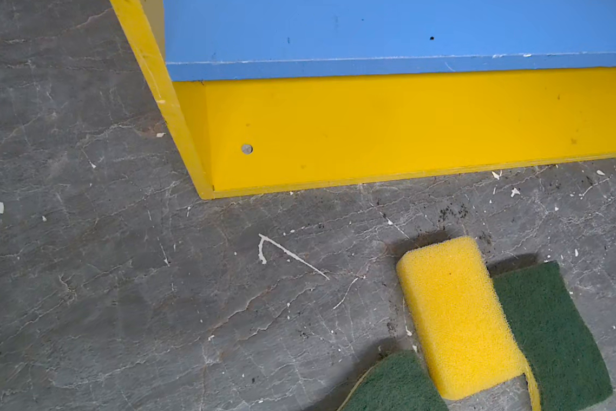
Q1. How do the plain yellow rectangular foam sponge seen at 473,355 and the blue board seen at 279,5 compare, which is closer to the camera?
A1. the blue board

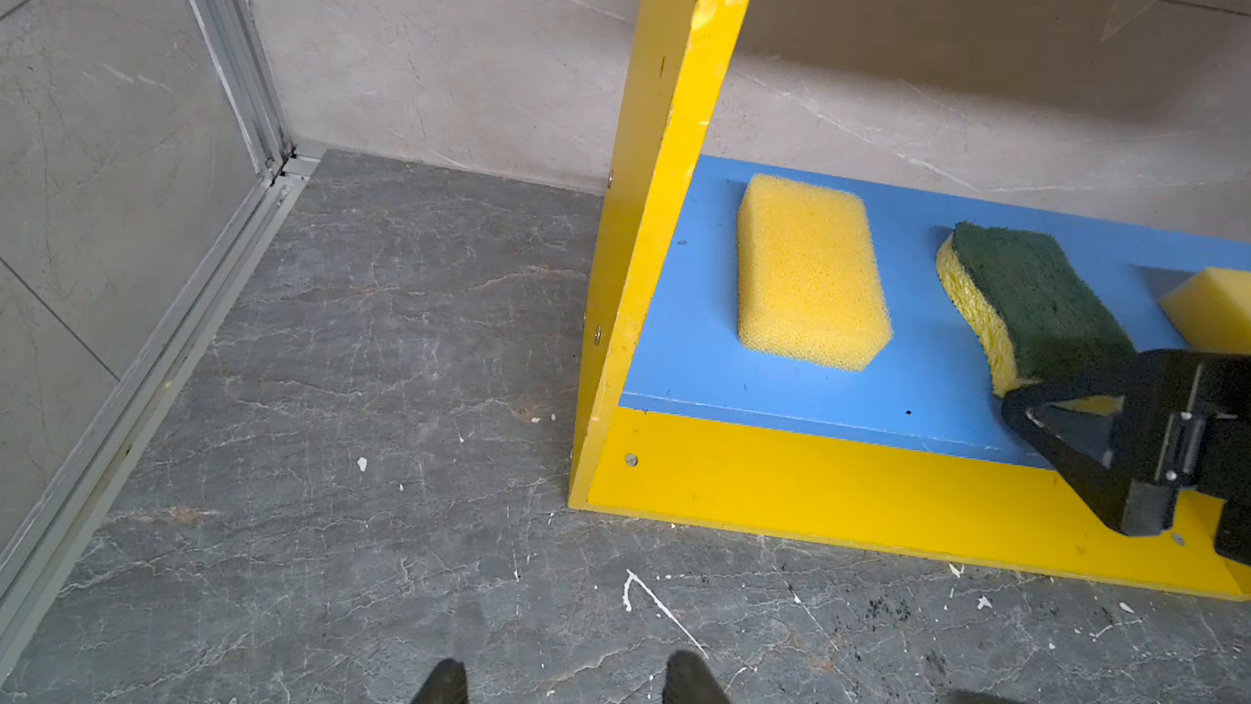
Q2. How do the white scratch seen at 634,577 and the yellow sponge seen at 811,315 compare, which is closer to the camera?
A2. the yellow sponge

